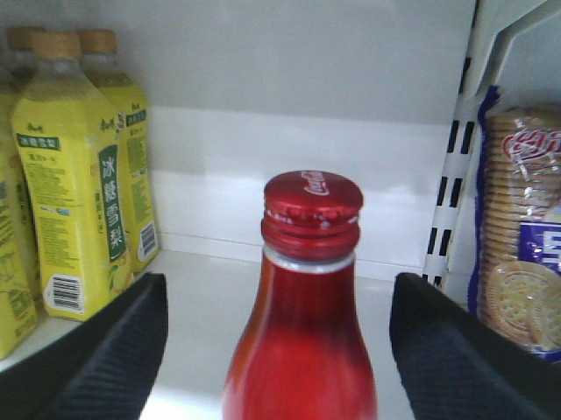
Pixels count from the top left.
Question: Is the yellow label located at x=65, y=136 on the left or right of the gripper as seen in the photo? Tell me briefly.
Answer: Looks like left.

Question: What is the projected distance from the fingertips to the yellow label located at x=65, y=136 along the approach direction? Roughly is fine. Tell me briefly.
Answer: Roughly 19 cm.

